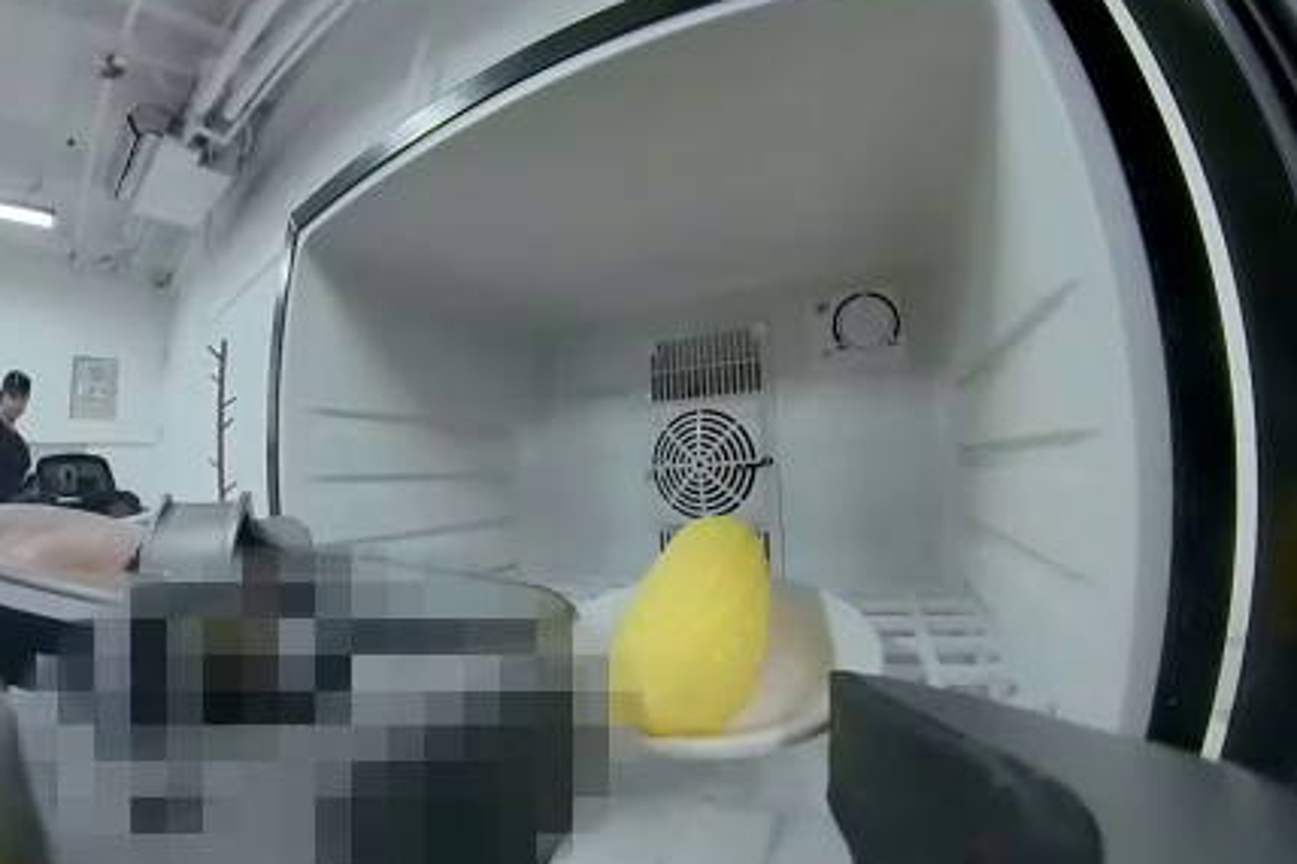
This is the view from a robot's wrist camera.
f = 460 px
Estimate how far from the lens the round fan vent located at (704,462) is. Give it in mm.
about 327 millimetres
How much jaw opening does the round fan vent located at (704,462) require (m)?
about 0.079 metres
